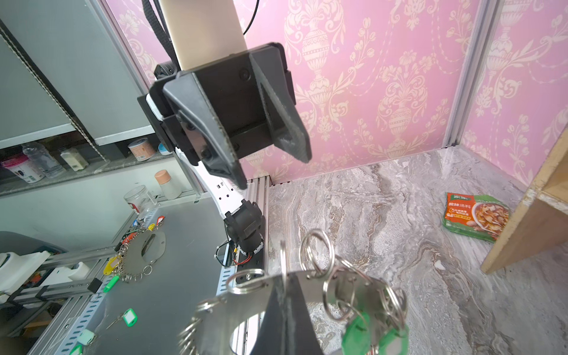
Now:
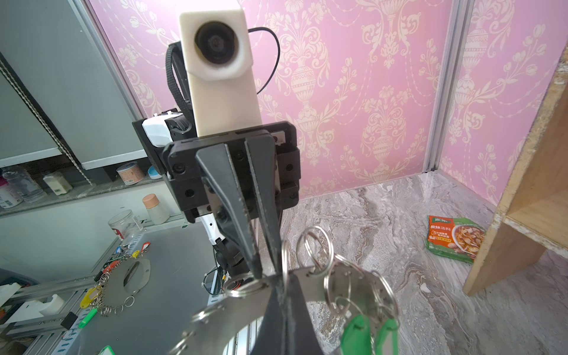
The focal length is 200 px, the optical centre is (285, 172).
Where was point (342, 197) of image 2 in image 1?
[354, 173]
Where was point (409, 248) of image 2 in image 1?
[424, 225]
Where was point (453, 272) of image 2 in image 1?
[471, 250]
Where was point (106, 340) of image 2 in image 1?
[128, 304]
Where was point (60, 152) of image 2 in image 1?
[74, 128]
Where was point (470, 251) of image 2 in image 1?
[491, 230]
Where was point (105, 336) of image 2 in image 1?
[128, 300]
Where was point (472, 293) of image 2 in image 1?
[490, 271]
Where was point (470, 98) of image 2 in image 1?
[505, 62]
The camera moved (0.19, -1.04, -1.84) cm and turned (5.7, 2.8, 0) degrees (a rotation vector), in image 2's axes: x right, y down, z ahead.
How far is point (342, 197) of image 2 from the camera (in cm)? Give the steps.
In image 1: (354, 173)
Lens distortion: small
With the camera's turn undone = (354, 173) rotated by (-5.7, -2.8, 0) degrees = (344, 193)
Disparity in y = 193 − 197 = -4 px, too small to triangulate
Depth by eye ≈ 75.4 cm
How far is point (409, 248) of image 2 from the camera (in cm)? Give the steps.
In image 1: (424, 225)
Lens distortion: small
With the camera's turn undone = (424, 225) rotated by (-5.7, -2.8, 0) degrees = (414, 245)
Disparity in x = 414 − 409 = 5 px, too small to triangulate
Depth by eye ≈ 53.5 cm
